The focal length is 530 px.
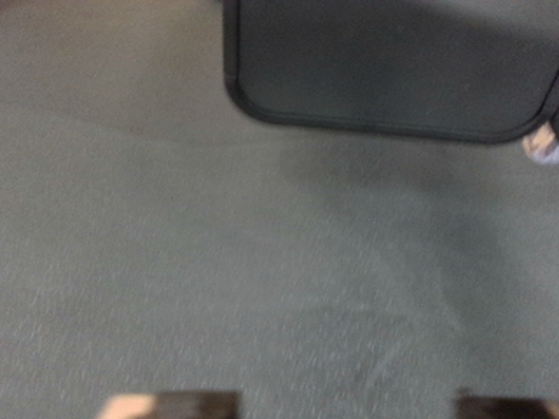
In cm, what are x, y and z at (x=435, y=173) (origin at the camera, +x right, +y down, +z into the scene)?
(9.4, -2.2, 34.3)

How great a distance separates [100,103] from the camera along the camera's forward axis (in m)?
0.371

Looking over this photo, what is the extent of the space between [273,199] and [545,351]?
0.534 feet

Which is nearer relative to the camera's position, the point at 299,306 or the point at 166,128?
the point at 299,306

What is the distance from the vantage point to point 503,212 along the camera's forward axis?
0.327m

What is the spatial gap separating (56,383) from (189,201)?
0.123m

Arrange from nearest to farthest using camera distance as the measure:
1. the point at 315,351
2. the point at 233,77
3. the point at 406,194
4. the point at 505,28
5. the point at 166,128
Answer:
the point at 505,28, the point at 233,77, the point at 315,351, the point at 406,194, the point at 166,128

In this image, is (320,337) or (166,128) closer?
(320,337)

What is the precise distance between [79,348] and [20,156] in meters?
0.142

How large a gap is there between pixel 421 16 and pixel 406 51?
0.013 m

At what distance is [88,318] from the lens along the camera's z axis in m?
0.257

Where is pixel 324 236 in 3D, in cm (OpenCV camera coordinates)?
(2.0, 1.5, 29.4)

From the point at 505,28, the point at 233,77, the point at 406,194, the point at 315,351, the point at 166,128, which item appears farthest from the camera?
the point at 166,128

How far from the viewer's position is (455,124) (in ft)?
0.658

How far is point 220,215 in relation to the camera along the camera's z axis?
30.9cm

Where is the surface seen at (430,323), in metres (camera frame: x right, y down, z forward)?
(0.068, 0.055, 0.258)

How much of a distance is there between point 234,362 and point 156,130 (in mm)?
183

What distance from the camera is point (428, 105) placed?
195mm

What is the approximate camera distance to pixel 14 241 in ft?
0.921

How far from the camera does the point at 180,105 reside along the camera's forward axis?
380 millimetres

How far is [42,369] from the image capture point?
0.237 meters

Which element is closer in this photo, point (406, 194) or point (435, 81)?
point (435, 81)
